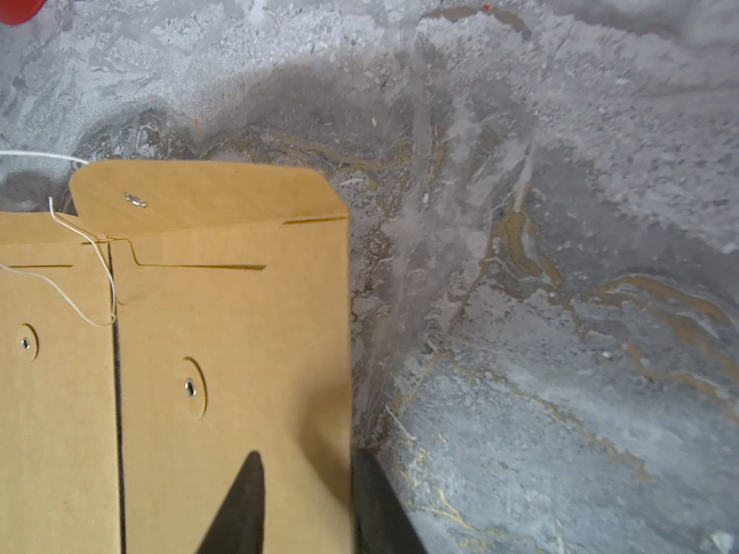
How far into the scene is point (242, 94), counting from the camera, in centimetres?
16.6 cm
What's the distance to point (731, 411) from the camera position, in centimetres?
13.4 cm
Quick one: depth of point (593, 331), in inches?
5.5 in
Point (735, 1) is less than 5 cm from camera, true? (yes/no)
No
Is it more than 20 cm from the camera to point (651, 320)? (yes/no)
No
